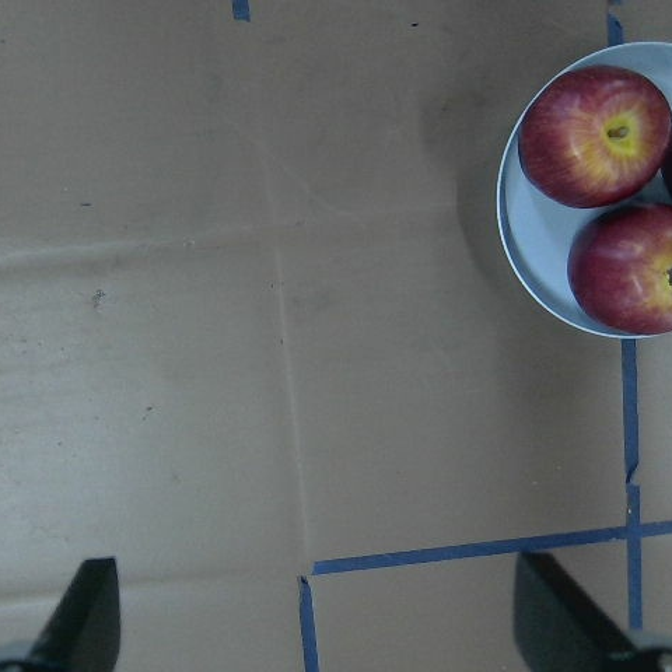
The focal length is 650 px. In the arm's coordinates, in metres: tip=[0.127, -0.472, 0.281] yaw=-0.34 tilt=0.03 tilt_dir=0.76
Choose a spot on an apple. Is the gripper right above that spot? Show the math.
Apple: pixel (595, 132)
Going straight down, the gripper lands at: (280, 393)
Error right in the picture ≈ 0.171 m
Error up in the picture ≈ 0.150 m
Picture right, in the arm's axes = (cos(yaw), sin(yaw)) = (cos(-0.34), sin(-0.34)) = (0.943, -0.333)
Picture up, in the arm's axes = (-sin(yaw), cos(yaw)) = (0.333, 0.943)
Move = error right · picture right + error up · picture up = 0.171 · (0.943, -0.333) + 0.150 · (0.333, 0.943) = (0.211, 0.085) m
Target = tip + move = (0.127, -0.472) + (0.211, 0.085) = (0.338, -0.387) m
Length of the move = √(0.211² + 0.085²) = 0.227 m
Lined up (within 0.02 m)? 0.227 ≥ 0.02, so no
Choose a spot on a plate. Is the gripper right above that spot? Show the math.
Plate: pixel (536, 227)
Going straight down, the gripper lands at: (280, 393)
Error right in the picture ≈ 0.167 m
Error up in the picture ≈ 0.106 m
Picture right, in the arm's axes = (cos(yaw), sin(yaw)) = (cos(-0.34), sin(-0.34)) = (0.943, -0.333)
Picture up, in the arm's axes = (-sin(yaw), cos(yaw)) = (0.333, 0.943)
Move = error right · picture right + error up · picture up = 0.167 · (0.943, -0.333) + 0.106 · (0.333, 0.943) = (0.193, 0.044) m
Target = tip + move = (0.127, -0.472) + (0.193, 0.044) = (0.320, -0.428) m
Length of the move = √(0.193² + 0.044²) = 0.198 m
Lined up (within 0.02 m)? 0.198 ≥ 0.02, so no
